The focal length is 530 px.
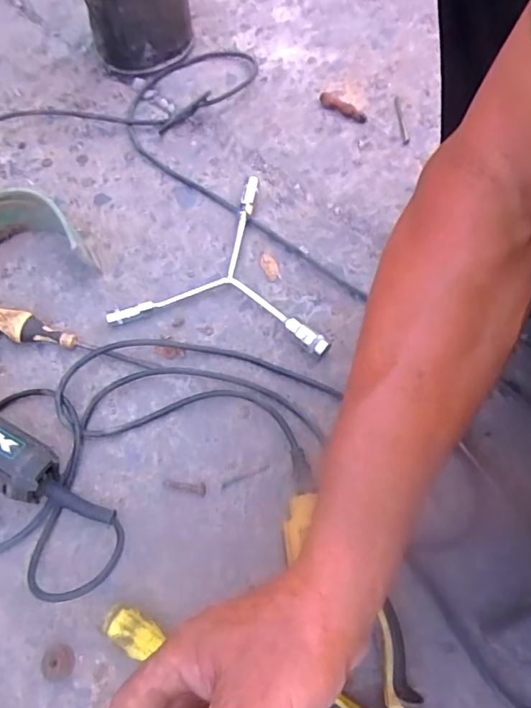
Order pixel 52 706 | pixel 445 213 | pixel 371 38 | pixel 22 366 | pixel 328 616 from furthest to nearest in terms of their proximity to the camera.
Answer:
pixel 371 38 → pixel 22 366 → pixel 52 706 → pixel 445 213 → pixel 328 616

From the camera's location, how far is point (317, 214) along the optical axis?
63.4 cm

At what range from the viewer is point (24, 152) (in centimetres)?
68.1

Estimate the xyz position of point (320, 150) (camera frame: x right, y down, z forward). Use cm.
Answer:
(6.9, -25.9, 67.9)

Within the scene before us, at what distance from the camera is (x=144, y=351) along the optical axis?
0.551 meters

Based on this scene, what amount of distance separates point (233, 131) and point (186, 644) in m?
0.617

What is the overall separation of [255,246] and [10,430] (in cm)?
32.2

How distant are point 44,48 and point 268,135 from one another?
374 millimetres

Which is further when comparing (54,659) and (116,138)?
(116,138)

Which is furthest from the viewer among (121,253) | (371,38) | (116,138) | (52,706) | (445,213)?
(371,38)

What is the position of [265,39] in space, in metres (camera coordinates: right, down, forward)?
(0.000, -0.456, 0.773)

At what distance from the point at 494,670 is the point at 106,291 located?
0.508m

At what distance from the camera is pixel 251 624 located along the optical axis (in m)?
0.248

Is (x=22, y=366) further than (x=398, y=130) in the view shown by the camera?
No

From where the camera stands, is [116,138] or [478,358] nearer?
[478,358]

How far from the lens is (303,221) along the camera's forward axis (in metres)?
0.630

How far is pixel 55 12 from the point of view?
0.813 metres

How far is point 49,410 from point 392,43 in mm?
683

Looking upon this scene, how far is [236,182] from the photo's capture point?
0.657 metres

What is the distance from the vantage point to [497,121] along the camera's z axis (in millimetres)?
262

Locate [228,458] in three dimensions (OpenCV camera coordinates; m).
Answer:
(-0.036, 0.099, 0.505)

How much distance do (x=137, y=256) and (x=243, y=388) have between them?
0.205 m

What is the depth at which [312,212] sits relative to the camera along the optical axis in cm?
63.7
